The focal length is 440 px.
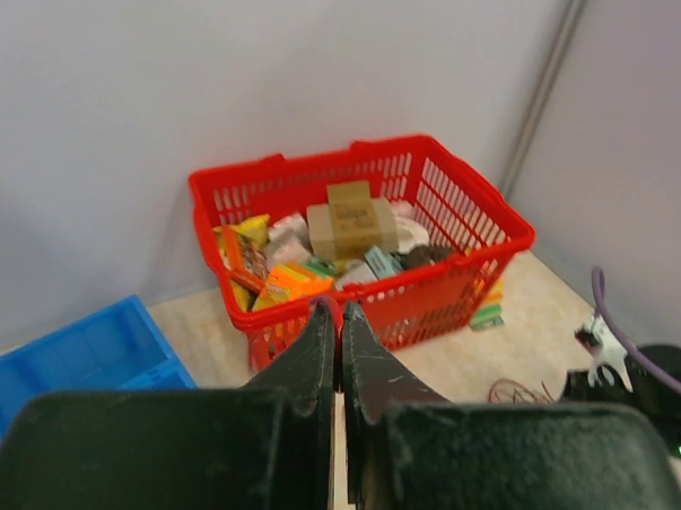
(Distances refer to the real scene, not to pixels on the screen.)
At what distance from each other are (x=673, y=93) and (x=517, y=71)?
266 mm

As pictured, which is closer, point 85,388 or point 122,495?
point 122,495

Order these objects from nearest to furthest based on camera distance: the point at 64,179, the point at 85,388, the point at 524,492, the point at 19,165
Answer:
the point at 524,492, the point at 19,165, the point at 64,179, the point at 85,388

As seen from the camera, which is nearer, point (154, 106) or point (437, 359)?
point (154, 106)

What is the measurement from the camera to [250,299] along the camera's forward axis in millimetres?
711

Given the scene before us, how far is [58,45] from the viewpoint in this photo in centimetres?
50.7

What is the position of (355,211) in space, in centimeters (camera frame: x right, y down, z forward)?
(2.6, -7.6, 77.9)

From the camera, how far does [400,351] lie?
29.96 inches

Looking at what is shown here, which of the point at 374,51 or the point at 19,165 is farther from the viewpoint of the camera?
the point at 374,51

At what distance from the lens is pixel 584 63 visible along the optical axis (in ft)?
2.684

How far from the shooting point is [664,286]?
0.788 m

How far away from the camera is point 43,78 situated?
1.706 ft

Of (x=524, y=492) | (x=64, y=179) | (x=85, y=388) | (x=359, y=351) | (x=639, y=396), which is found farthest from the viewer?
(x=85, y=388)

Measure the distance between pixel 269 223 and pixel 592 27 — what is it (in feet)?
2.227

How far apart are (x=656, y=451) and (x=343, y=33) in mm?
715

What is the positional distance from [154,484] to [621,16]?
3.149ft

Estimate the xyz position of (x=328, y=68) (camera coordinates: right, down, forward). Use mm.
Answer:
(-19, -289, 682)

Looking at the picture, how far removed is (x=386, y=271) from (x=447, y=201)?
19.5 cm

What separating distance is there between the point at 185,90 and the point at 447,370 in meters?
0.590

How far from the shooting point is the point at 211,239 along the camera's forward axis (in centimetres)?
58.8

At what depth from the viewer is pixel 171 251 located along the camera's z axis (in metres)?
0.763

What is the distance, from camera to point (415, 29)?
70.6 centimetres

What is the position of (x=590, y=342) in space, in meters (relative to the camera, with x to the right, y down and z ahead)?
(0.314, 0.110, 0.551)
